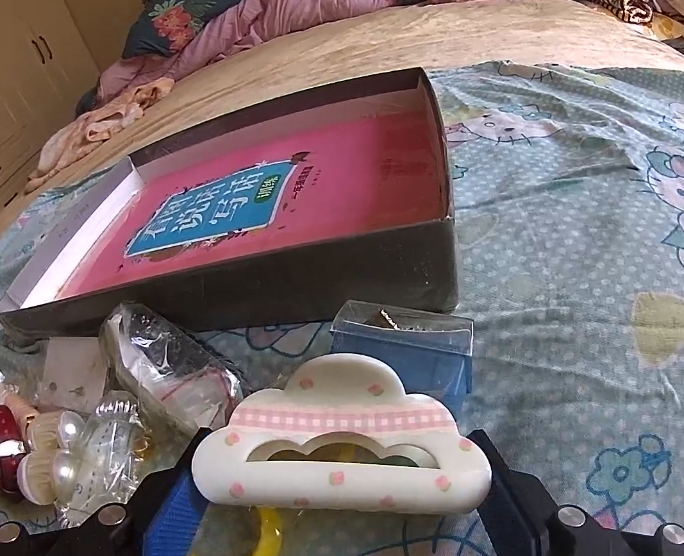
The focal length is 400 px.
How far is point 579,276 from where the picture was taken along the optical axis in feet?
0.439

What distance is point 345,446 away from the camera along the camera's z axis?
0.095 m

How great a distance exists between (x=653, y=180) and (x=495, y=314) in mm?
131

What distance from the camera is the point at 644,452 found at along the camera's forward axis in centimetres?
8.3

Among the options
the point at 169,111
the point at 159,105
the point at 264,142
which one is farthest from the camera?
the point at 159,105

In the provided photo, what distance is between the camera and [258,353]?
0.156m

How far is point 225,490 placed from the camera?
0.081 meters

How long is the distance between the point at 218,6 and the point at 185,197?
132.4cm

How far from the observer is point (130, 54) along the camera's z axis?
1113mm

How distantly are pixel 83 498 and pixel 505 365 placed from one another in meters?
0.165

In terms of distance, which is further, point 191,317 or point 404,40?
point 404,40

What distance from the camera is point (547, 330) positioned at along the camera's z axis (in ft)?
0.406

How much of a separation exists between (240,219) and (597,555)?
0.233 m

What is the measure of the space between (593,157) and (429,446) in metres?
0.193

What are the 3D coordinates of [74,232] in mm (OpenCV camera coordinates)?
(-233, -48, 286)

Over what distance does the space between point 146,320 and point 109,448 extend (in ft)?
0.179

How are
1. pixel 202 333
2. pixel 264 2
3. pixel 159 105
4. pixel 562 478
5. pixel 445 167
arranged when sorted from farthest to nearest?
pixel 264 2 → pixel 159 105 → pixel 202 333 → pixel 445 167 → pixel 562 478

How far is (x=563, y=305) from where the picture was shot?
0.418 ft

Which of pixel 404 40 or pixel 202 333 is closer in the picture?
pixel 202 333

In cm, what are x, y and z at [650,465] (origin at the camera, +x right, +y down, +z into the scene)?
(9.2, 5.1, 7.9)

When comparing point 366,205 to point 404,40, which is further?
point 404,40

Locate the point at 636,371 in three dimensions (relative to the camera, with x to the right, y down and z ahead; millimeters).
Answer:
(97, 27, 100)

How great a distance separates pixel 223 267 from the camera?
0.137 meters
